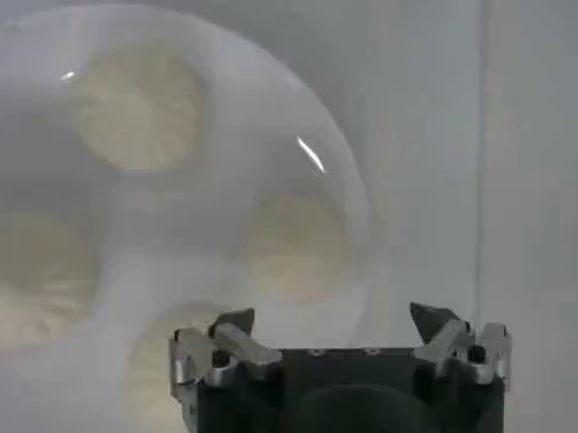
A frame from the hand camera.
Of the two, the spot at pixel <363, 305> and the spot at pixel <487, 130>, the farther is the spot at pixel <487, 130>.
